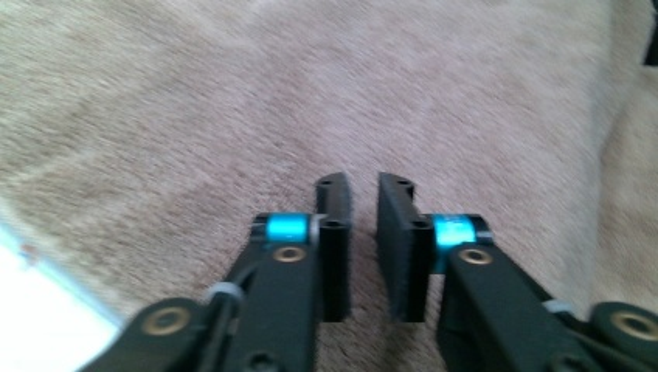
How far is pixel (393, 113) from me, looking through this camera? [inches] Estimated at 5.9 inches.
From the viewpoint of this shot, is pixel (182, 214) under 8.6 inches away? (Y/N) Y
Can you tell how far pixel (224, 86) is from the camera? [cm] About 14.9 centimetres.
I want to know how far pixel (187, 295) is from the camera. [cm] 10.3 centimetres.
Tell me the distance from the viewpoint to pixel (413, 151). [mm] Roughly 140 millimetres from the viewpoint.
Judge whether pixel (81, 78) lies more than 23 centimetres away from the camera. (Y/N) N
